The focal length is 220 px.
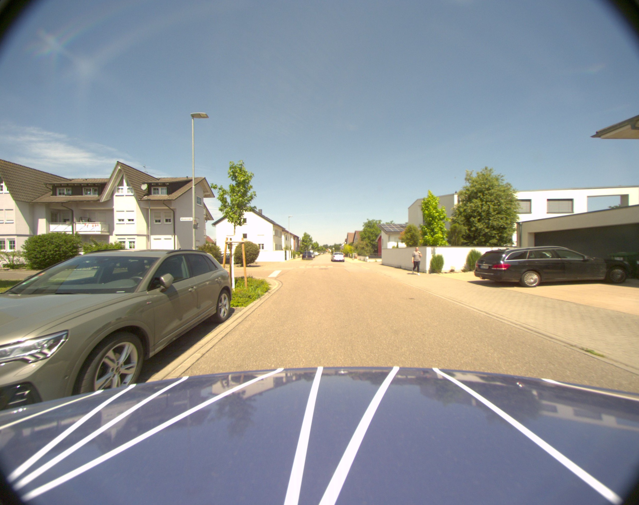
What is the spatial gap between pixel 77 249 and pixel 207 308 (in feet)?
90.7

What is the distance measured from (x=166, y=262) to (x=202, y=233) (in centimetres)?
2861

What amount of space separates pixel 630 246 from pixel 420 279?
8.36 m

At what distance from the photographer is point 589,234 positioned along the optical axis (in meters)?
11.0

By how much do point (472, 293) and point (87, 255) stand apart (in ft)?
95.0

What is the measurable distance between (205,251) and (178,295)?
21.1 metres

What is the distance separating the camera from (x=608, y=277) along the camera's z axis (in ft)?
26.7

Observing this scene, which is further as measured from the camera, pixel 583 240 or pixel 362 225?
pixel 362 225

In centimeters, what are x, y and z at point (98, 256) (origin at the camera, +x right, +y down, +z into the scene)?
(-1987, 11, 2006)

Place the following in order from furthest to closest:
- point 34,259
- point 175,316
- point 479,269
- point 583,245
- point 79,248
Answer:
point 79,248 > point 34,259 > point 583,245 > point 479,269 > point 175,316

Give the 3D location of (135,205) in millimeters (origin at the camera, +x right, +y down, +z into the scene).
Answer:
(-19062, -5133, 23062)

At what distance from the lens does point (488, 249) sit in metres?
14.5

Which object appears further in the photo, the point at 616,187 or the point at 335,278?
the point at 616,187

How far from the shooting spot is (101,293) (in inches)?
151

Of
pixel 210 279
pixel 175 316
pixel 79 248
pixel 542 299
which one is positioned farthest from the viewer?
pixel 79 248

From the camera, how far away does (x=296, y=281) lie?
40.3ft

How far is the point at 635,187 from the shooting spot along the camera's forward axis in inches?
718

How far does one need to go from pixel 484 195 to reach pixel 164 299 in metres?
19.0

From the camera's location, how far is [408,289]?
9.44 m

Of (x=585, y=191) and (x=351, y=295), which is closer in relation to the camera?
(x=351, y=295)

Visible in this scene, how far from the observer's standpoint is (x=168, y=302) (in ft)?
10.4

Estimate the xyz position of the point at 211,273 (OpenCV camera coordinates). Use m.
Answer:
(-2.40, 0.41, 4.93)

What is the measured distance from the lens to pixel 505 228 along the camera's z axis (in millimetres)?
14580
